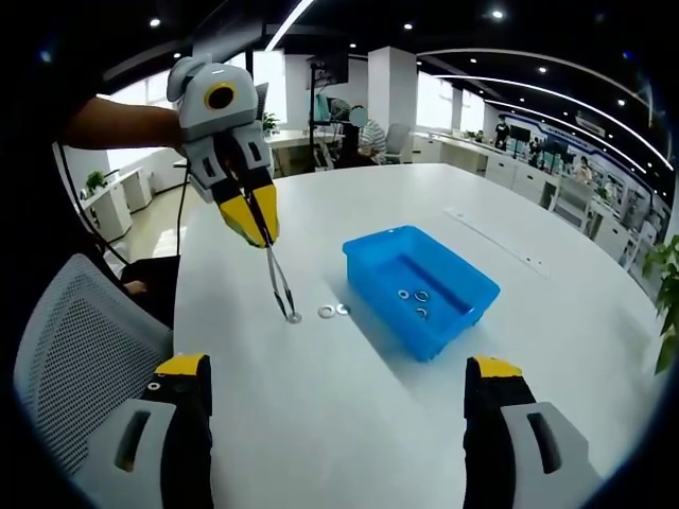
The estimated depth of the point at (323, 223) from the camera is 0.44 m.
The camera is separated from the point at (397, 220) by 0.45 m.
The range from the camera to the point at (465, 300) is 0.25 m.
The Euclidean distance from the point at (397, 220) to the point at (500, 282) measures 0.24 m.
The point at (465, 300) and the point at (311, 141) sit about 1.91 m from each other.
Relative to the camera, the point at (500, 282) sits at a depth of 0.29 m.
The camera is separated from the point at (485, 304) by 0.19 m.
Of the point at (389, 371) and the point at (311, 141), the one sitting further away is the point at (311, 141).
